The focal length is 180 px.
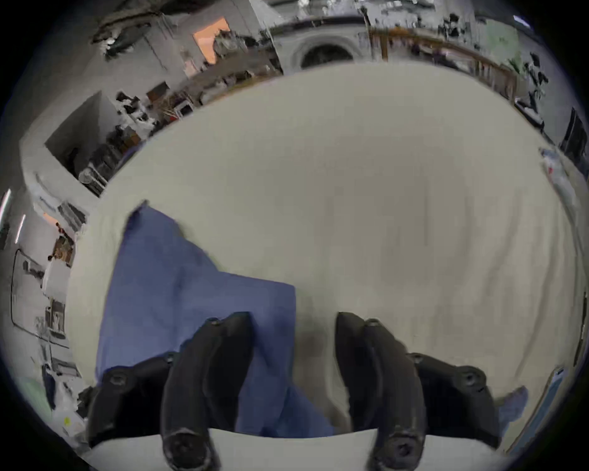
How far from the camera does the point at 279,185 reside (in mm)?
197

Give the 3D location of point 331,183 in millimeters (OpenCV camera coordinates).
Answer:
(38, -54, 179)

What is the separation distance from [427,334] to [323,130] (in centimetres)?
27.2

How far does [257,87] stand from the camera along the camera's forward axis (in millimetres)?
506

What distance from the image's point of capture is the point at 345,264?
0.136 meters

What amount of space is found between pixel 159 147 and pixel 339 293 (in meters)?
0.755

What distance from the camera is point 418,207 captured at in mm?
139

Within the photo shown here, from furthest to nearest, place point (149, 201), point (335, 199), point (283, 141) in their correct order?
1. point (149, 201)
2. point (283, 141)
3. point (335, 199)

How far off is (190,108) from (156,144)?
2.585 meters

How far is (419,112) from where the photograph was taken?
20.7 centimetres

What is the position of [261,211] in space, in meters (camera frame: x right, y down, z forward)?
(-0.035, -0.026, 0.186)

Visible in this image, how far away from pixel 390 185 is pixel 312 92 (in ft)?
1.096

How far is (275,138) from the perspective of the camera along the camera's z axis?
254mm

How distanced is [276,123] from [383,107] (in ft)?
0.641

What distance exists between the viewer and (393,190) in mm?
155

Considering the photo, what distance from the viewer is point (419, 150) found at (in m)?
0.169

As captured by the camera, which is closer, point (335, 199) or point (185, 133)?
point (335, 199)

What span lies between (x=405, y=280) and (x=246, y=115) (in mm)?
443

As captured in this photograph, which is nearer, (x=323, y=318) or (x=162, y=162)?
(x=323, y=318)

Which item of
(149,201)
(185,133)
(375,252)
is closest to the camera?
(375,252)

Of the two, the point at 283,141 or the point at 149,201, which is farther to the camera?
the point at 149,201

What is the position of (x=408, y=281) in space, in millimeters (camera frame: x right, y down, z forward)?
(87, 35, 115)

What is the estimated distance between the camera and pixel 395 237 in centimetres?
13.4
